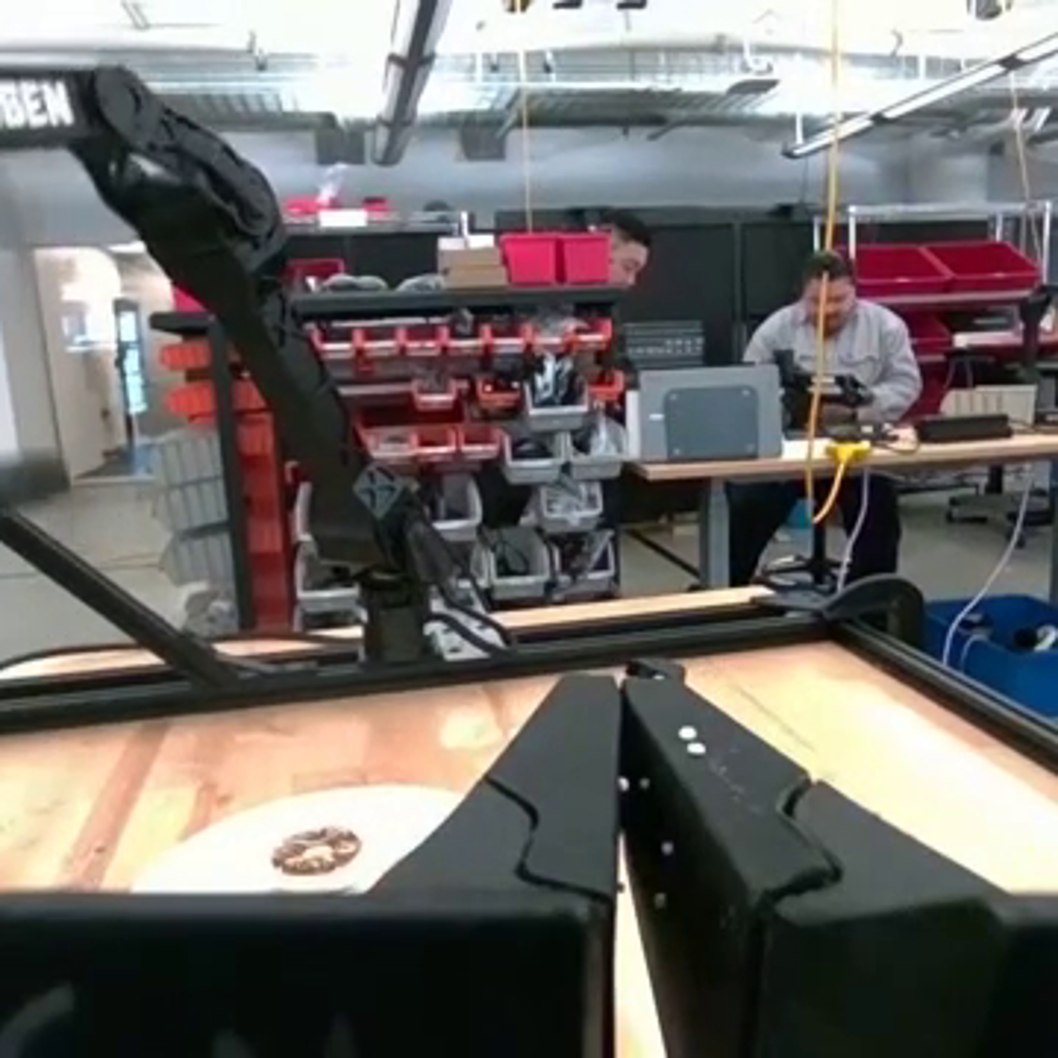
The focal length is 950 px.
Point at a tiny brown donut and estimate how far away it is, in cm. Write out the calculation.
Position in the image: (318, 850)
Opposite edges: (274, 850), (357, 850)
Size in pixels = 357 - 274 = 83 px
Real size: about 4.1 cm
Depth = focal length * real size / size in pixels = 950 * 4.1 / 83 = 46.9 cm
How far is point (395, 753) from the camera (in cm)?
61.6
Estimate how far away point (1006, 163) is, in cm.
493.5
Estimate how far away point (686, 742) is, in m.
0.08
